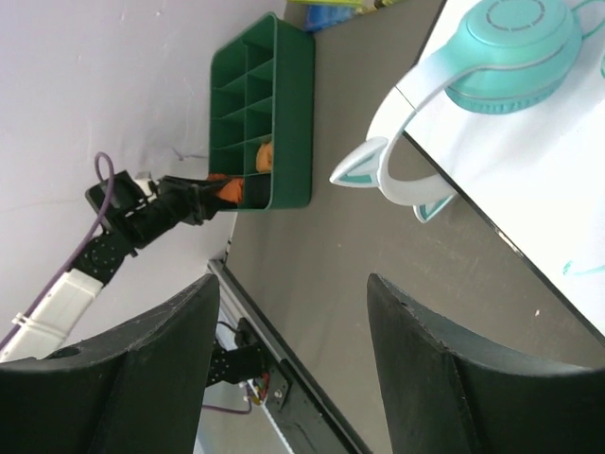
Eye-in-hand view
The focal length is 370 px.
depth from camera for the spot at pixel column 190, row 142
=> 780 mm
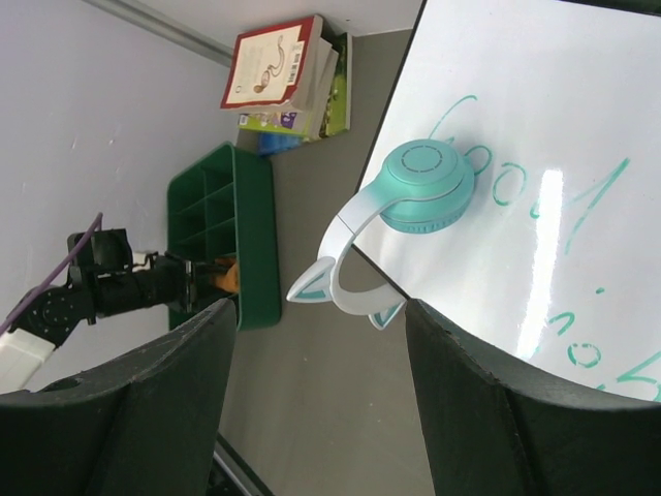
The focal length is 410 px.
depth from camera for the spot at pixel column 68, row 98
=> 651 mm
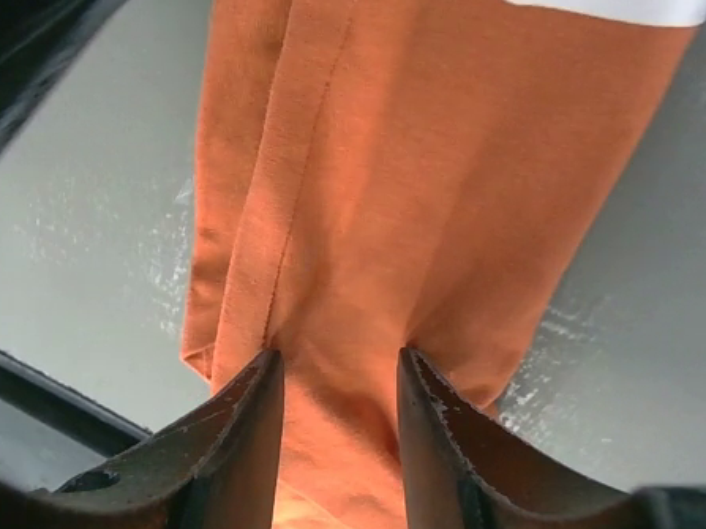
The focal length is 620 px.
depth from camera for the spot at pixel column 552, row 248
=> 120 mm
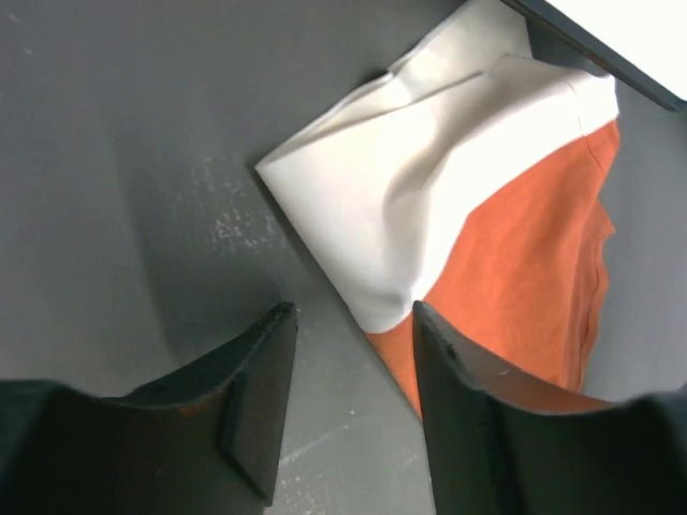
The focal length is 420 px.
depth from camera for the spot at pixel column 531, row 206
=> 196 mm
